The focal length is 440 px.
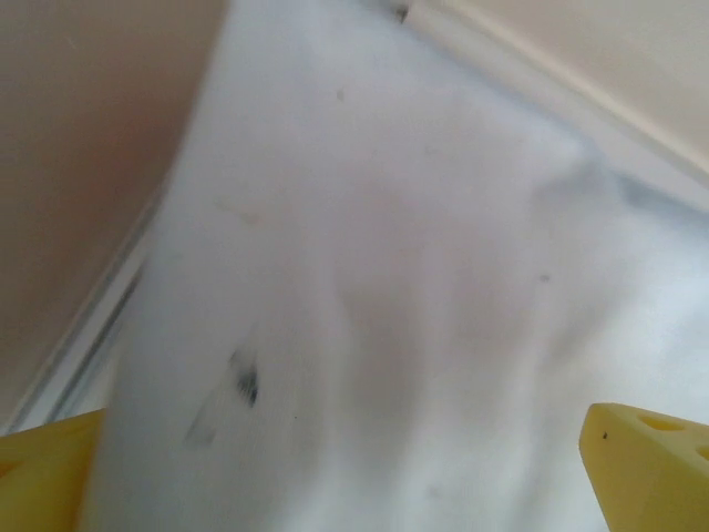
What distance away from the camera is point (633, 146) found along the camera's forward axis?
11.71 inches

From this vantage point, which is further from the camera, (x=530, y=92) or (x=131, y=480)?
(x=530, y=92)

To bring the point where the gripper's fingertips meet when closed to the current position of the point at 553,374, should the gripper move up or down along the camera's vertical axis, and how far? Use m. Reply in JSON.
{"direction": "down", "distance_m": 0.026}

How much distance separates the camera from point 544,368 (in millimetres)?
241

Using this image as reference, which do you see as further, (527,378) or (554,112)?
(554,112)

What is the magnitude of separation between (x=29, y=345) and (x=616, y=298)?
30.6 centimetres

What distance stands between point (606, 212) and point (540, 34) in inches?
4.98

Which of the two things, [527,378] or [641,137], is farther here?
[641,137]

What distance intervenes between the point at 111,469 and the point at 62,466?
0.01 m

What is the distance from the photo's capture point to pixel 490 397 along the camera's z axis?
0.23 metres

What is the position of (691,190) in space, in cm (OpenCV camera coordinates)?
(23.8, -5.3, 30.4)

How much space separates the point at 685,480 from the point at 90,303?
0.657 feet

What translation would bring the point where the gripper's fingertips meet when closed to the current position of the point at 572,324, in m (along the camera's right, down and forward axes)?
(0.125, -0.001, 0.159)

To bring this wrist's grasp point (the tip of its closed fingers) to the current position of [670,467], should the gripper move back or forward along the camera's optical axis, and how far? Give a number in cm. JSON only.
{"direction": "back", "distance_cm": 2.5}

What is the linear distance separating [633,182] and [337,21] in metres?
0.22

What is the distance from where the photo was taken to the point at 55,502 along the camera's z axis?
0.226 feet

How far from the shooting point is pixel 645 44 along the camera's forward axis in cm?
26.9

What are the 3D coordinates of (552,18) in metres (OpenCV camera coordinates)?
(0.127, -0.159, 0.277)

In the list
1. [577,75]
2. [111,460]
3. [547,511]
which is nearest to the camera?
[111,460]

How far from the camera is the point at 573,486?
0.759 feet

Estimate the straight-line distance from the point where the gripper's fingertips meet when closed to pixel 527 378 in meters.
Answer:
0.17

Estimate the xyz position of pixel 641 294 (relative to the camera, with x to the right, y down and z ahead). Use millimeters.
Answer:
(181, 18, 272)

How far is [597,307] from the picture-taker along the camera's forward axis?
0.26 metres

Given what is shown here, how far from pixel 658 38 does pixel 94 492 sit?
1.138ft

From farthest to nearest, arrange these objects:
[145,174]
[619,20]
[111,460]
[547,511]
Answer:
[619,20] → [547,511] → [145,174] → [111,460]

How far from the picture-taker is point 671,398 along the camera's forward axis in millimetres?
261

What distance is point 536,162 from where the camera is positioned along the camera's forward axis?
27.1 cm
